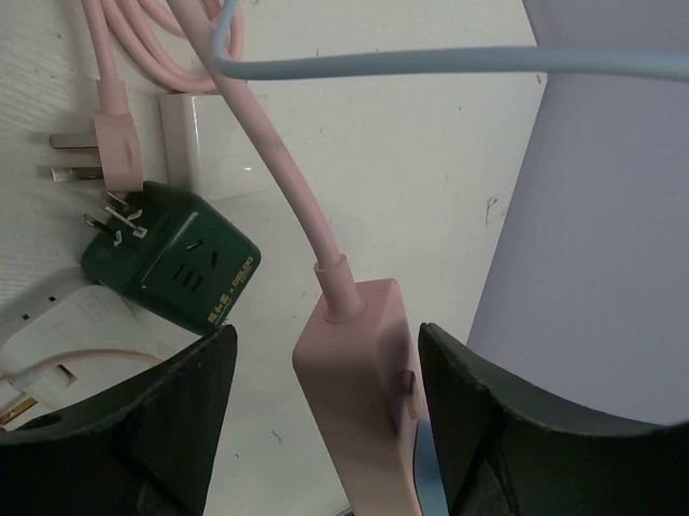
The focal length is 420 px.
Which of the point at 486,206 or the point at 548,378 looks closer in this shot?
the point at 486,206

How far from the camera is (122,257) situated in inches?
7.41

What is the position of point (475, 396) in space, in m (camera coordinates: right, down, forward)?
(0.026, 0.029, 0.089)

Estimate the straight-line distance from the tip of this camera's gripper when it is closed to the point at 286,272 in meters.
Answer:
0.188

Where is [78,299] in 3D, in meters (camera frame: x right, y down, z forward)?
(-0.131, 0.018, 0.199)

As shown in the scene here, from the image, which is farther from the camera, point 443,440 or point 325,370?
point 325,370

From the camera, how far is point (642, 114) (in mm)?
691

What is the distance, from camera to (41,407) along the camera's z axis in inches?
8.25

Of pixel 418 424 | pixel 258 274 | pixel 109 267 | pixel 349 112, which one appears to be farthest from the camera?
pixel 349 112

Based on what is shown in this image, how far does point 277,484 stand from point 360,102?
0.355 metres

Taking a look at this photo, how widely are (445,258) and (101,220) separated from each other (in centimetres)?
43.5

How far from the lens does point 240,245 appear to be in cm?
21.6

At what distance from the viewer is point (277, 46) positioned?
270mm

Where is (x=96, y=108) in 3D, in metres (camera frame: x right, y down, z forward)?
(-0.121, -0.073, 0.198)

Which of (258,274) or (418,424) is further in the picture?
(258,274)

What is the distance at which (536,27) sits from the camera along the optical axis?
0.644m

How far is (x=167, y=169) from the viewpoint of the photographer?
0.234 m

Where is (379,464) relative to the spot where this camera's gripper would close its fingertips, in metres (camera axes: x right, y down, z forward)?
(0.019, 0.054, 0.013)

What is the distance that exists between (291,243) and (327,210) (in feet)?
0.152

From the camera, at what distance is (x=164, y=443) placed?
87 mm

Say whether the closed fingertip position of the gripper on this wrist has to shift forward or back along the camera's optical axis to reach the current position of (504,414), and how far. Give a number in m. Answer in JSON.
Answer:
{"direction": "back", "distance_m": 0.073}

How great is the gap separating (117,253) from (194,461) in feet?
0.402

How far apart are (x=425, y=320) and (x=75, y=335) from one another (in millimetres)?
437

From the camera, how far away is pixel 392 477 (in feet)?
0.530

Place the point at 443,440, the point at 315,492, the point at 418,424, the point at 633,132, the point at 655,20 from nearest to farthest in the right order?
1. the point at 443,440
2. the point at 418,424
3. the point at 315,492
4. the point at 655,20
5. the point at 633,132

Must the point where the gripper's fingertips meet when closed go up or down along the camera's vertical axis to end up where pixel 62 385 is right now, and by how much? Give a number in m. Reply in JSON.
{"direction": "down", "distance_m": 0.036}

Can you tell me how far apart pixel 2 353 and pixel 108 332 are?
0.042 meters
